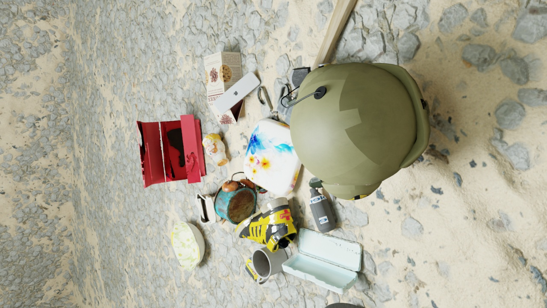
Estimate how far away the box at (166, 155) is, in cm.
126.8
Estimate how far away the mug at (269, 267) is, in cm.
111.3
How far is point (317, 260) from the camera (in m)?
0.915
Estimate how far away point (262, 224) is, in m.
1.042
